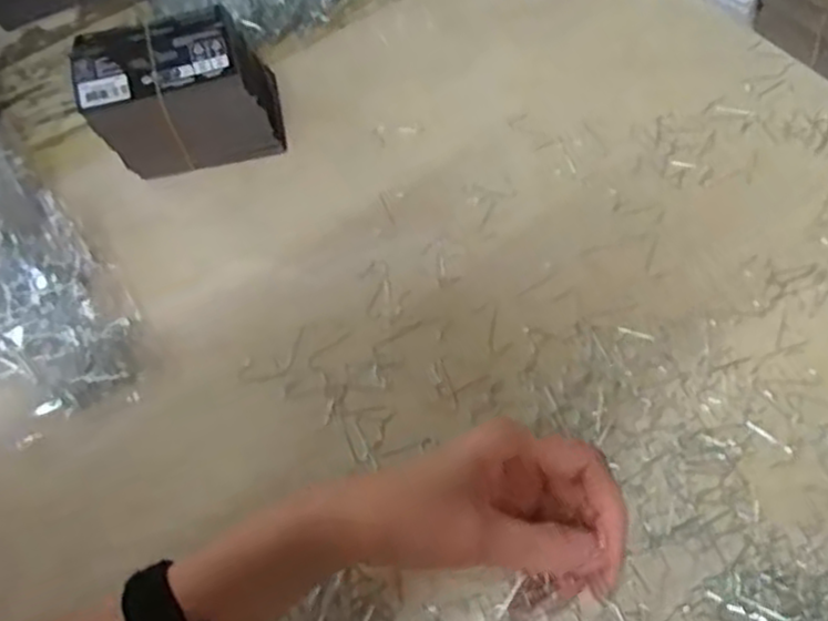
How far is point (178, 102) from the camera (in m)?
0.515
